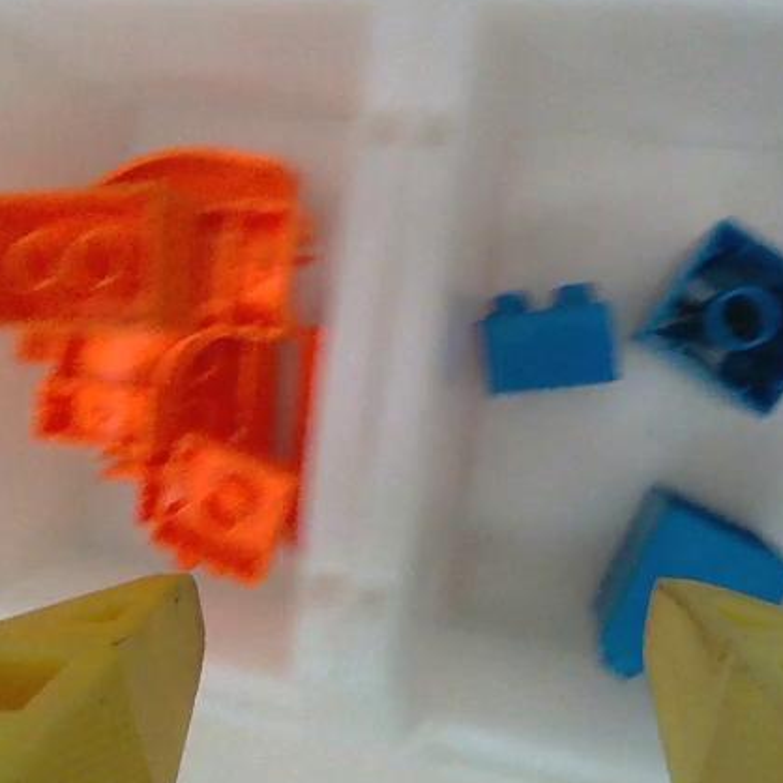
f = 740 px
**Were this image turned on its side counterclockwise, would the blue lego at <744, 317> be shown below or above the blue brick at <561, 345>?**
Above

**Does the blue brick at <561, 345> come before or after the image centre in a right-to-left scan?**
Before

**From the camera's view, does the blue lego at <744, 317> add to the count of things on the gripper's left side?**
No

